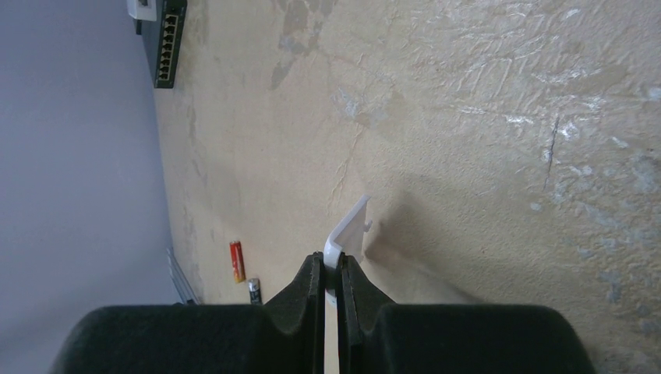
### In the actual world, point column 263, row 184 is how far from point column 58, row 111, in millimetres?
554 mm

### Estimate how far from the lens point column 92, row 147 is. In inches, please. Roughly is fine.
25 in

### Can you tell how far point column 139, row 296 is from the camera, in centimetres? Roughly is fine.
75 cm

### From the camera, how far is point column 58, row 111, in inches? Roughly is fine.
23 in

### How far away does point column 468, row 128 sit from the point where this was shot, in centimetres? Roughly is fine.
12 cm

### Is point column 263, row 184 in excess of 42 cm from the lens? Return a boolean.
false

